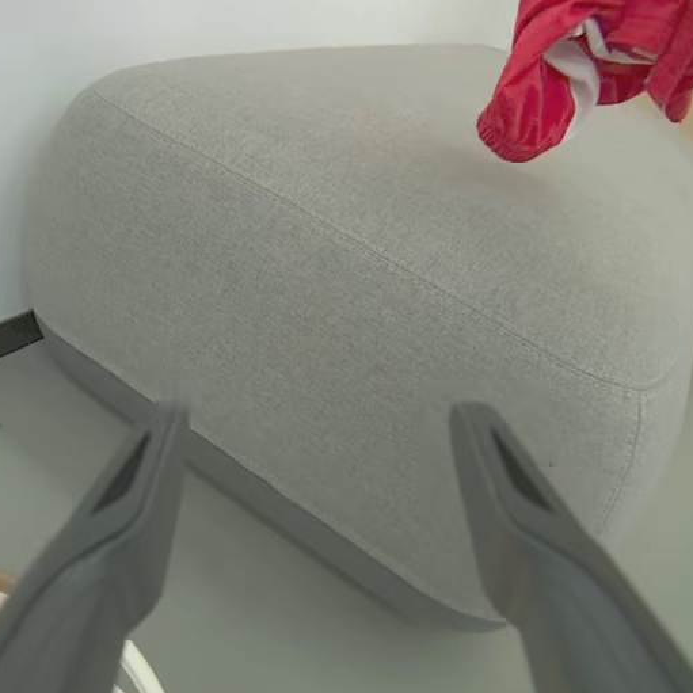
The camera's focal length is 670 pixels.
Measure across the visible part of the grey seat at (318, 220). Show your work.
True size ≈ 50.8 cm
Edges: (108, 76), (666, 459)
Apparent size = √((666 - 108)² + (459 - 76)²) = 677 px
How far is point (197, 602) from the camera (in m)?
0.57
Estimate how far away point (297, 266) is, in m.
0.47
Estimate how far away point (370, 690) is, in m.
0.55
